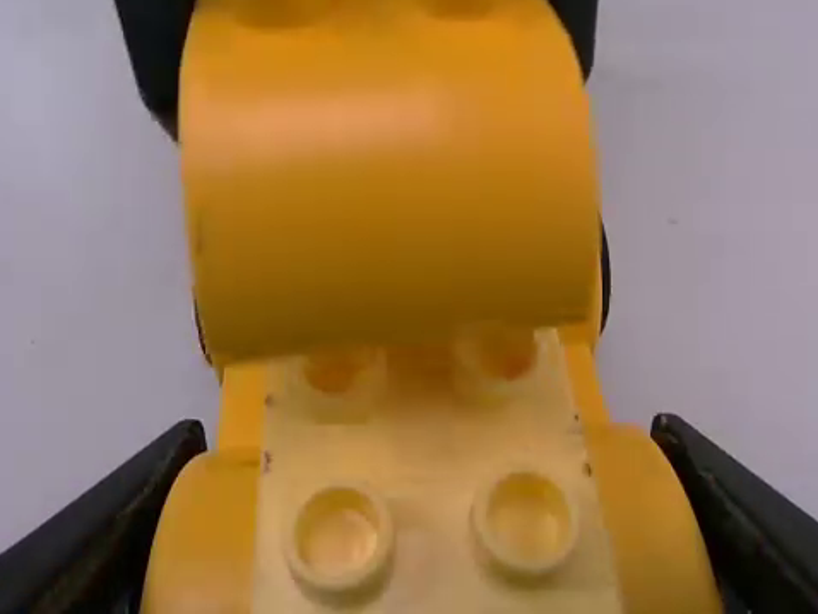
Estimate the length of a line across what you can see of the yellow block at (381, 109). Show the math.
Real size ≈ 3.1 cm
Opposite edges: (180, 131), (582, 89)
Size in the image = sqrt((582 - 180)^2 + (131 - 89)^2) = 404 px
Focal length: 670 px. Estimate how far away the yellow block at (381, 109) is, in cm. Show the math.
Distance from the camera = focal length * real size / size in the image = 670 * 3.1 / 404 = 5.1 cm
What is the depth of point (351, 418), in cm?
6.7
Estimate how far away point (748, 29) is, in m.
0.183
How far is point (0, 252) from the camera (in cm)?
13.0
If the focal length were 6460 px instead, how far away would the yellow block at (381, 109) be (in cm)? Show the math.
Distance from the camera = focal length * real size / size in the image = 6460 * 3.1 / 404 = 49.6 cm
